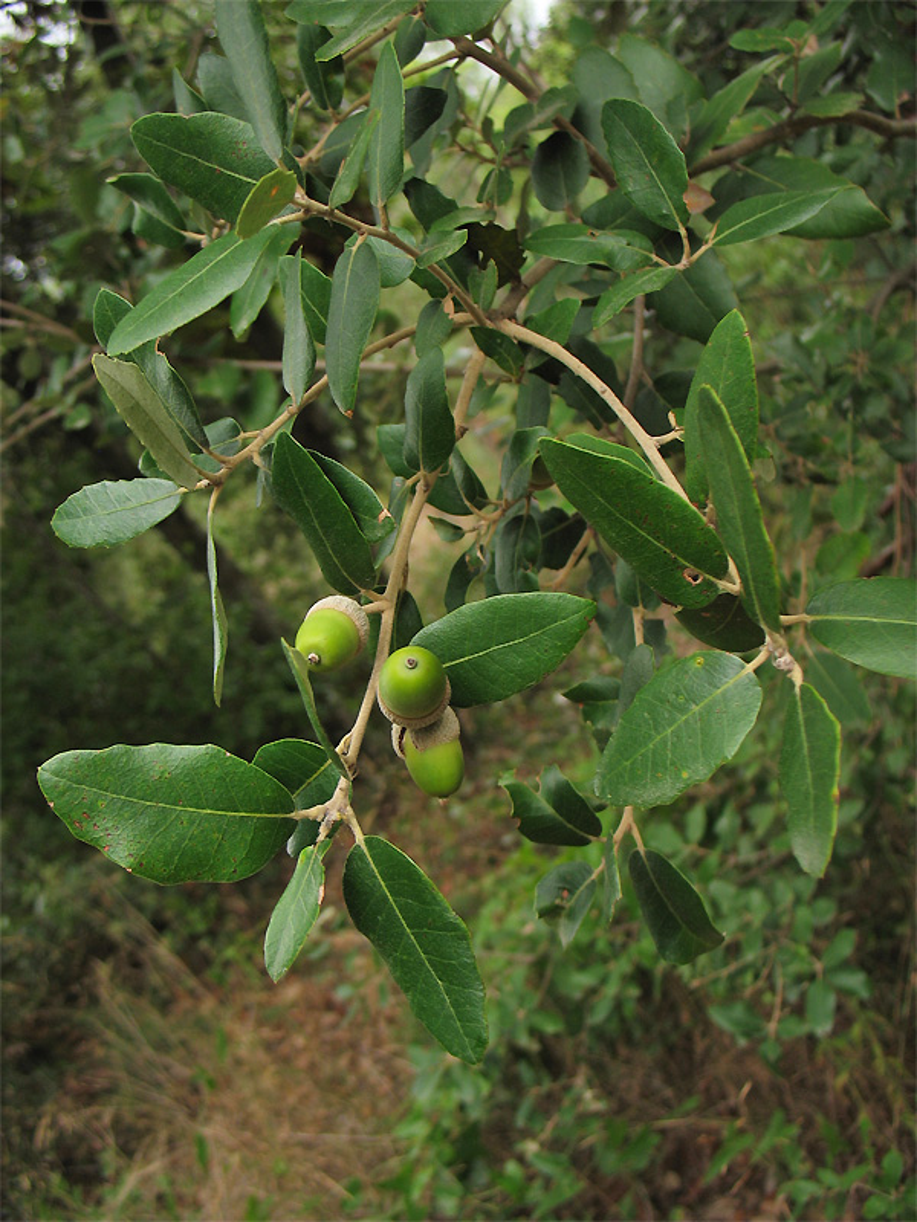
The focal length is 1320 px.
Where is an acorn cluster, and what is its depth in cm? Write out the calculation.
Position in the image: (396, 692)
Edges: (317, 602), (463, 776)
Size in pixels = √((463 − 317)² + (776 − 602)²) = 227 px
Actual size ≈ 4.5 cm
Distance from the camera = focal length × actual size / size in pixels = 1320 × 4.5 / 227 = 26.2 cm
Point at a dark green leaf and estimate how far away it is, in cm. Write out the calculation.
Position in the image: (170, 810)
Edges: (38, 782), (289, 831)
Size in pixels = √((289 − 38)² + (831 − 782)²) = 256 px
Actual size ≈ 4.5 cm
Distance from the camera = focal length × actual size / size in pixels = 1320 × 4.5 / 256 = 23.2 cm
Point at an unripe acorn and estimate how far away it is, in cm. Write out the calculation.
Position in the image: (436, 756)
Edges: (434, 796), (447, 707)
Size in pixels = √((447 − 434)² + (796 − 707)²) = 90 px
Actual size ≈ 1.8 cm
Distance from the camera = focal length × actual size / size in pixels = 1320 × 1.8 / 90 = 26.4 cm
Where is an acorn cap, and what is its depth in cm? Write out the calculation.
Position in the image: (417, 720)
Edges: (387, 717), (448, 704)
Size in pixels = √((448 − 387)² + (717 − 704)²) = 62 px
Actual size ≈ 1.2 cm
Distance from the camera = focal length × actual size / size in pixels = 1320 × 1.2 / 62 = 25.5 cm
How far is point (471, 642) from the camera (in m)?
0.25
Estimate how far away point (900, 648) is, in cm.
23.2
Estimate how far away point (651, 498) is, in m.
0.22
